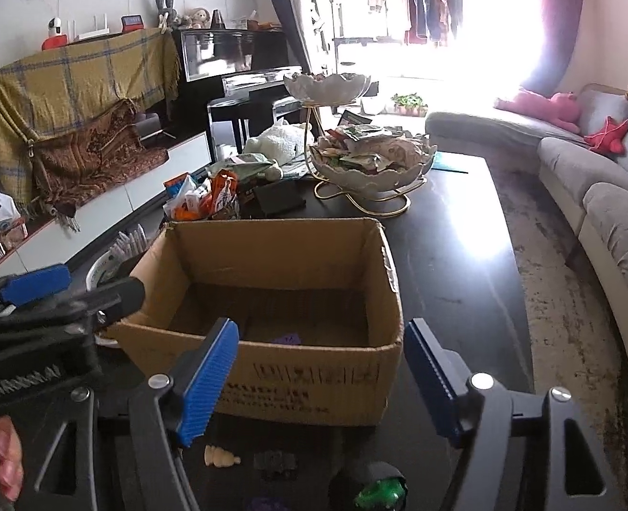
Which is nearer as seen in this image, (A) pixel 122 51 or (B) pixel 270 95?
(A) pixel 122 51

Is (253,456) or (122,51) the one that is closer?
(253,456)

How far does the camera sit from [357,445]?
0.24m

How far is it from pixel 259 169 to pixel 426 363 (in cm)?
61.3

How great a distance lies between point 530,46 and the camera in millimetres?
1680

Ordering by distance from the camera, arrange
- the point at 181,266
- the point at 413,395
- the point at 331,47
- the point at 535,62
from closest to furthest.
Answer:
the point at 413,395 < the point at 181,266 < the point at 535,62 < the point at 331,47

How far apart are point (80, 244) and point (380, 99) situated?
3.69 meters

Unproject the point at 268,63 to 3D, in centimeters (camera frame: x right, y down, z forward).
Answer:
(-45.1, -183.9, 238.0)

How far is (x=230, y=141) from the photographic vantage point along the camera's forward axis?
2.21m

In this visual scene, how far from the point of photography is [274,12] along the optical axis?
213.4cm

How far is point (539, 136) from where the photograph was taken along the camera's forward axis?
124.4 centimetres

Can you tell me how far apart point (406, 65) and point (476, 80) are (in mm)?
920

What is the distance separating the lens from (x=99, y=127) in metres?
1.14

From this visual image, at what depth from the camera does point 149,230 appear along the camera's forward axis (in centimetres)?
151.3

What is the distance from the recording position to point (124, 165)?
1.27 meters

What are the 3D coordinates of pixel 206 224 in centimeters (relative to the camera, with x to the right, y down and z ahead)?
(-11.6, -3.2, 30.3)

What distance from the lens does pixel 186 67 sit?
57.14 inches

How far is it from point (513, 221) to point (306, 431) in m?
1.47

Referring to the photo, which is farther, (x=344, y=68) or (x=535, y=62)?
(x=344, y=68)

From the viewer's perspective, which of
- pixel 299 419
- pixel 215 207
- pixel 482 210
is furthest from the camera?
pixel 482 210

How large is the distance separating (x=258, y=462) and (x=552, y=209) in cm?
187.4

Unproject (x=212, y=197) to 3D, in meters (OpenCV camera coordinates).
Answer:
(-0.179, -0.101, 0.488)

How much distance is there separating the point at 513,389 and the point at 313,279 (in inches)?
10.74
